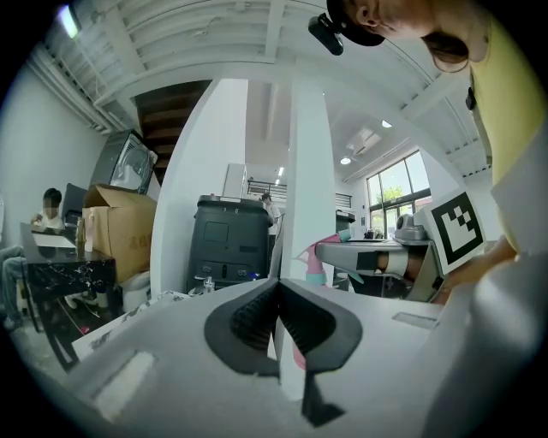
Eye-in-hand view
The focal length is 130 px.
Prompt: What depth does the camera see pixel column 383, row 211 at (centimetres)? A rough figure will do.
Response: 512cm

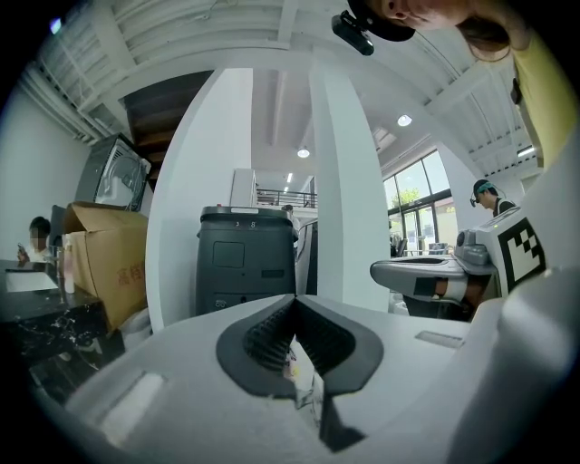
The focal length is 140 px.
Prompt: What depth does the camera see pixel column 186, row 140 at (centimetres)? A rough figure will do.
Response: 58cm

